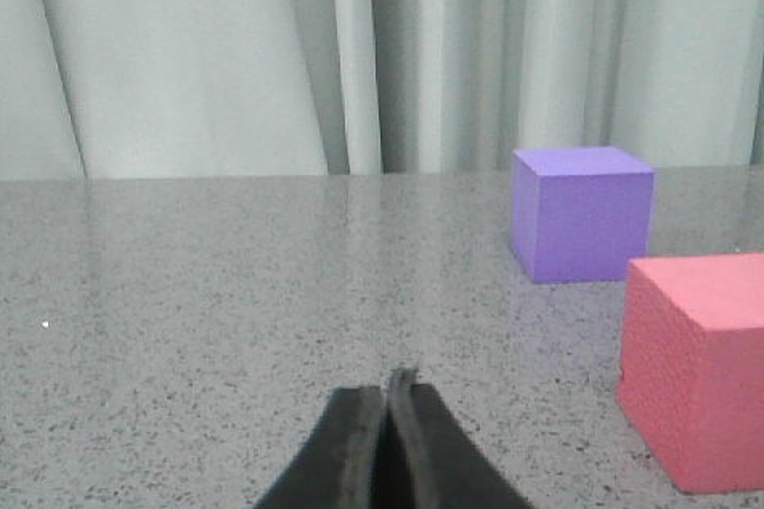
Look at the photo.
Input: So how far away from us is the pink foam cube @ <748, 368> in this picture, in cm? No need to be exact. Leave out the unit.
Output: 24
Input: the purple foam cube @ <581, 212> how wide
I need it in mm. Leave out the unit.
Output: 78
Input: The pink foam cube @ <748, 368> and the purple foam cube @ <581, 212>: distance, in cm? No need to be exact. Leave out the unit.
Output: 18
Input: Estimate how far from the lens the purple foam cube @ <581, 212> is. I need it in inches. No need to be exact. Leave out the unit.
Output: 16
